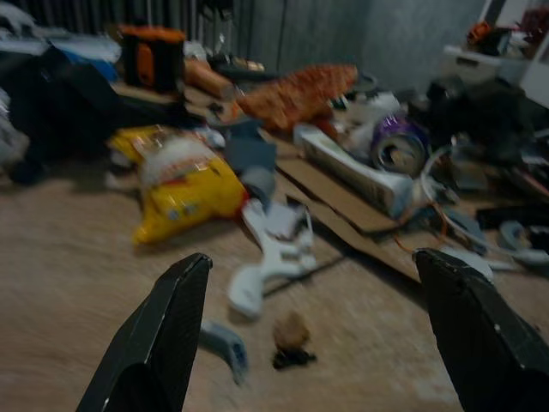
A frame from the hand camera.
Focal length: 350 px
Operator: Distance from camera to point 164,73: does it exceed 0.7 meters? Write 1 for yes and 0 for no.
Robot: 0
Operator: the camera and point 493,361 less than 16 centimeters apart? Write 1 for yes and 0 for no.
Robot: 1
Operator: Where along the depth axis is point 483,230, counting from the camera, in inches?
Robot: 11.9
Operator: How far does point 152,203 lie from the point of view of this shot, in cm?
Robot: 23.1
